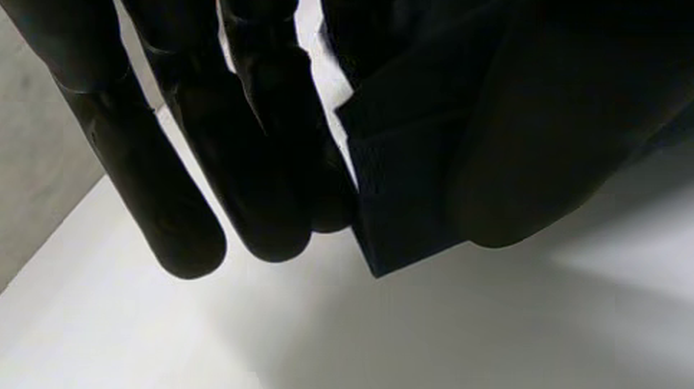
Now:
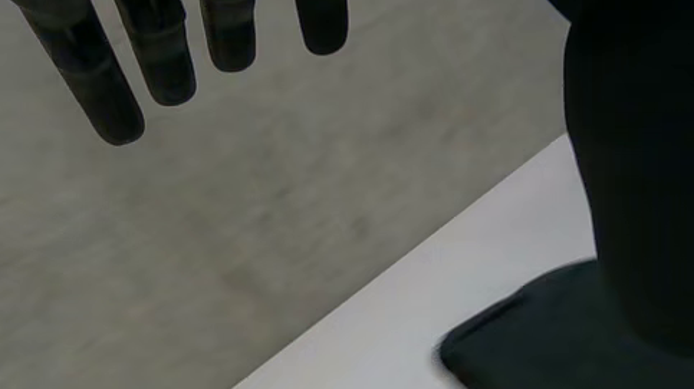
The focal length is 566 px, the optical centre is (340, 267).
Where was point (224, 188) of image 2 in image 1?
out of view
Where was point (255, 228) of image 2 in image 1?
out of view
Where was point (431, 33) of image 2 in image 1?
out of view
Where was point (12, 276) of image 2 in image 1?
out of view
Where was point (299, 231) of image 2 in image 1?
out of view
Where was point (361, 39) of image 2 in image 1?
out of view
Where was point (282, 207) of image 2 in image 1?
out of view
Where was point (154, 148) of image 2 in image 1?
out of view
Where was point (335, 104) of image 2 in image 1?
out of view
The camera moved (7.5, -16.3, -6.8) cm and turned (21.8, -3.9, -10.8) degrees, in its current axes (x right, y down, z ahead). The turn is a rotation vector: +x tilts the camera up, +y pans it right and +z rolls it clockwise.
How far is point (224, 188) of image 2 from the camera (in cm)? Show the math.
Same point in image 1: out of view, so can't triangulate
Estimated depth ≈ 69.4 cm
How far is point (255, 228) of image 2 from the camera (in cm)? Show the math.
Same point in image 1: out of view, so can't triangulate
Estimated depth ≈ 71.2 cm
